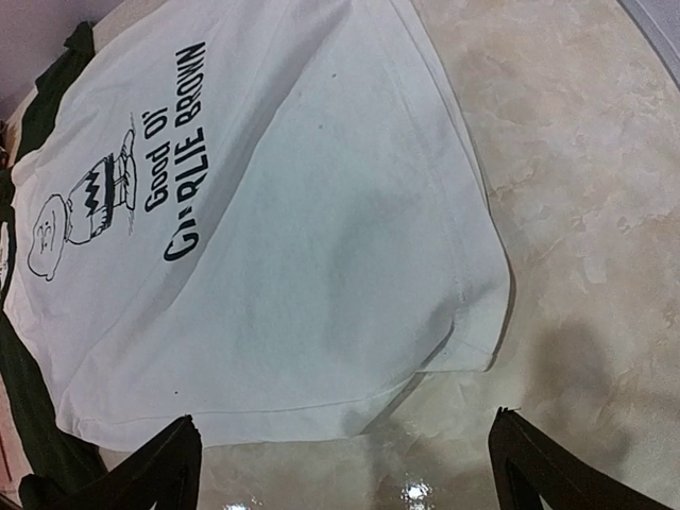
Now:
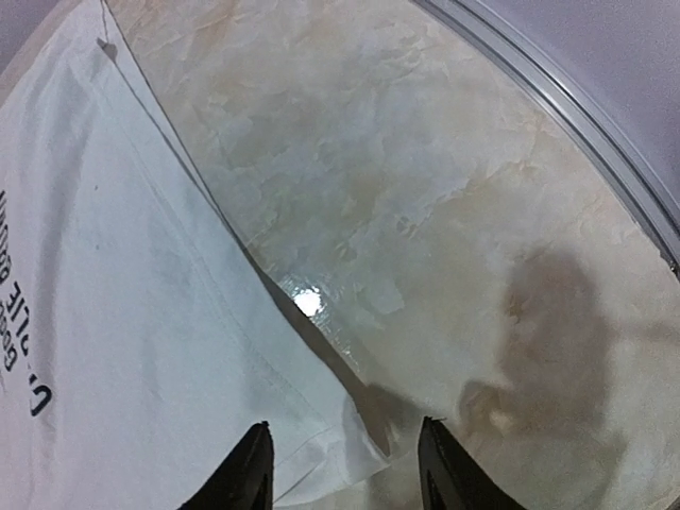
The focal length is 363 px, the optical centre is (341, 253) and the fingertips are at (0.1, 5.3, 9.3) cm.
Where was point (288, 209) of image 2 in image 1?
[543, 172]
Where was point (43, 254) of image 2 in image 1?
[249, 111]
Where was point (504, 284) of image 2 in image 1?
[670, 296]
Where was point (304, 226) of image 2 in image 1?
[552, 190]
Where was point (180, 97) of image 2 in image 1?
[455, 37]
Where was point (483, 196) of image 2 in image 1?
[676, 227]
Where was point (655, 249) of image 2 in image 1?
out of view
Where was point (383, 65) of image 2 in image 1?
[632, 97]
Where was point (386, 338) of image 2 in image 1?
[586, 301]
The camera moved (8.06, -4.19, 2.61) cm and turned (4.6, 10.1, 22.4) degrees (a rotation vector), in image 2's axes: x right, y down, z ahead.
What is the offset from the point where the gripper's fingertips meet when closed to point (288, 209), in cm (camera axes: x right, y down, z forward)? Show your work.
Match in image 1: (543, 172)
Lens distortion: too large to triangulate
Estimated depth ≈ 16.7 cm
Right of the camera = (x − centre x) × depth ÷ focal length = (288 − 341) × 16.7 ÷ 363 = -2.4 cm
Down from the camera = (y − centre y) × depth ÷ focal length = (209 − 253) × 16.7 ÷ 363 = -2.0 cm
From the fingertips = (right, down, depth) − fingertips = (-2.4, -2.0, 16.7) − (0.1, 5.3, 9.3) = (-2.5, -7.3, 7.4) cm
Would the fingertips close on that exact spot? no
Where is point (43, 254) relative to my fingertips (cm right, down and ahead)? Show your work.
Match in image 1: (249, 111)
Lens distortion: too large to triangulate
Estimated depth ≈ 20.2 cm
Right of the camera ≈ -21.8 cm
Down from the camera ≈ 0.1 cm
From the fingertips = (right, down, depth) − fingertips = (-21.8, 0.1, 20.2) − (0.1, 5.3, 9.3) = (-21.9, -5.2, 10.9) cm
Would the fingertips close on that exact spot? no
